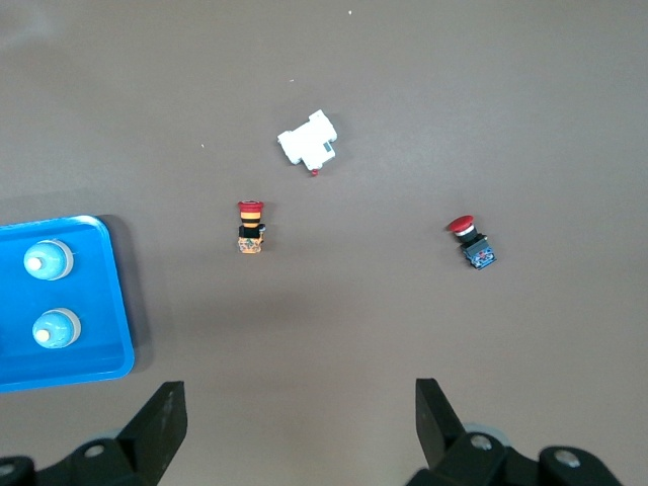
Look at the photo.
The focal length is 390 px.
the depth at the tray near (96, 304), in inches?
=> 25.0 inches
Report the point-to-point distance between the tray near (96, 304) and the surface at (367, 64). Measure in inches.
=> 22.4 inches
how far away is the surface at (485, 103) from the camera in this shot
Measure in inches.
=> 22.7 inches
The surface at (25, 324) — depth, in inches?
=> 25.3 inches
How far off is the surface at (166, 315) from whoever took this picture, in inches?
=> 25.0 inches
At what distance from the camera does the surface at (367, 64) appear, in inches?
=> 22.6 inches
